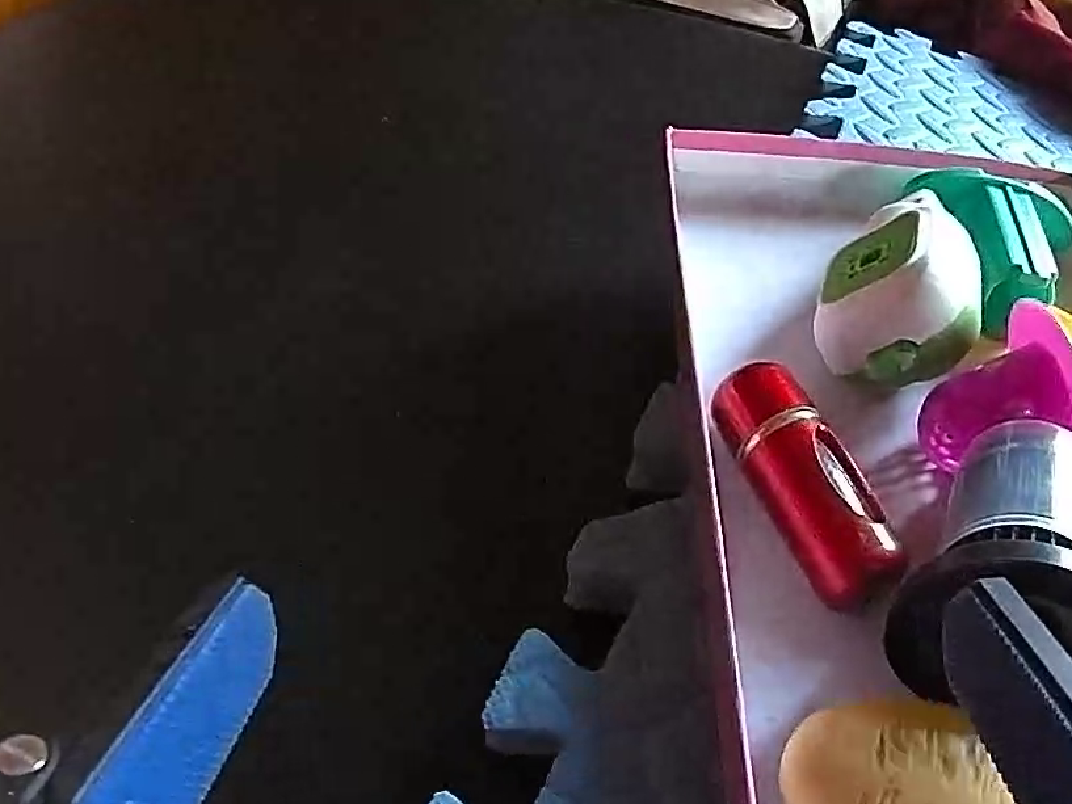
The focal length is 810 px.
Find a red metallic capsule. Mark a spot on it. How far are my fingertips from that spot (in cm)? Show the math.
Where the fingertips would meet: at (604, 555), depth ≈ 13.1 cm
Red metallic capsule: at (820, 502), depth ≈ 18.7 cm
Ahead = object depth - fingertip depth = 18.7 - 13.1 = 5.6 cm
Right of the fingertips ≈ 5.2 cm
Down from the fingertips ≈ 0.3 cm
Total distance = √(ahead² + right² + down²) = √(5.6² + 5.2² + 0.3²) = 7.6 cm
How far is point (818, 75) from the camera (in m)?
0.445
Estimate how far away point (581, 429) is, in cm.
24.1
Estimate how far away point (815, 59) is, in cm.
46.5
